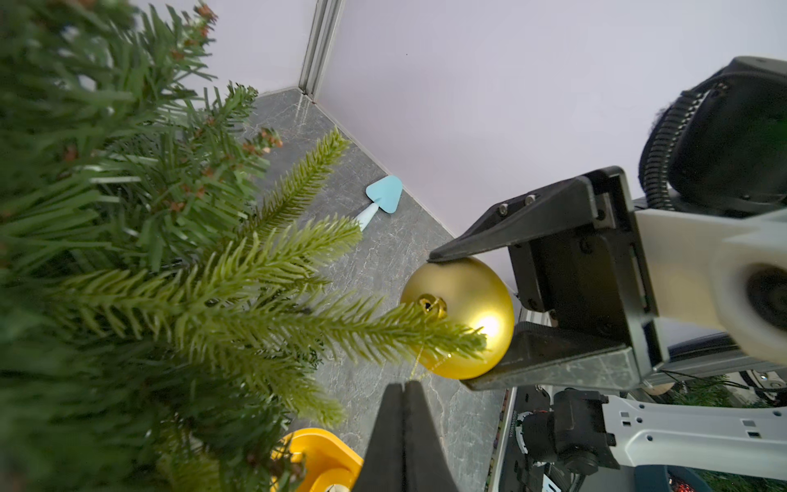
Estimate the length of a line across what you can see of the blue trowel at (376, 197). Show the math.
Physical size ≈ 6.0 cm
Opposite edges: (369, 185), (384, 211)
Size in pixels = √((384 − 369)² + (211 − 185)²) = 30 px
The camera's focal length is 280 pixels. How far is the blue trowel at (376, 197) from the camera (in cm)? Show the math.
Depth = focal length × physical size / size in pixels = 280 × 6.0 / 30 = 56.0 cm
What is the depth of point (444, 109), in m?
0.551
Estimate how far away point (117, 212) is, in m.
0.093
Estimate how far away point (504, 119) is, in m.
0.511
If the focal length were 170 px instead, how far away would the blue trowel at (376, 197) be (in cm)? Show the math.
Depth = focal length × physical size / size in pixels = 170 × 6.0 / 30 = 34.0 cm
